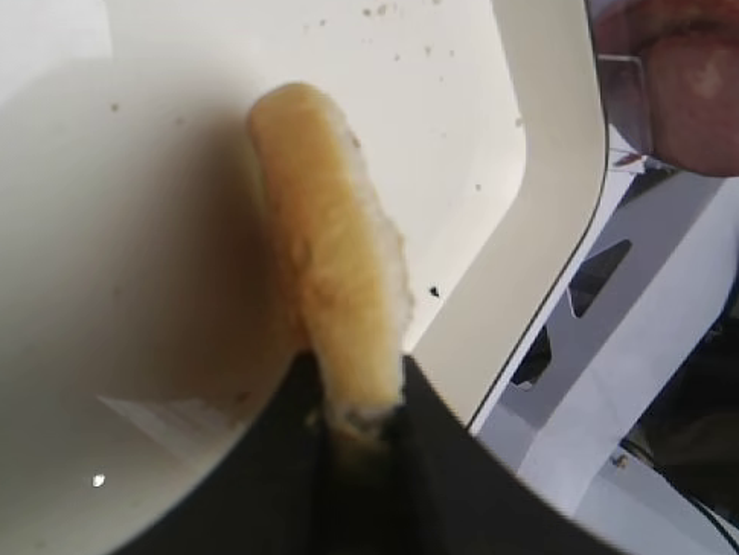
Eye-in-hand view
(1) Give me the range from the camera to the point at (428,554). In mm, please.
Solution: I'd say 66 mm.
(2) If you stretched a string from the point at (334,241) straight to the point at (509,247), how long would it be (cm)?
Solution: They're about 15.3 cm apart.
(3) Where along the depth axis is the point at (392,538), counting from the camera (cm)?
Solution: 9.9 cm, roughly.
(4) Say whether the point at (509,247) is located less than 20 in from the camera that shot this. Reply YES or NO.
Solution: YES
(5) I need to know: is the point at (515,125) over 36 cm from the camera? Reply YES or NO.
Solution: NO
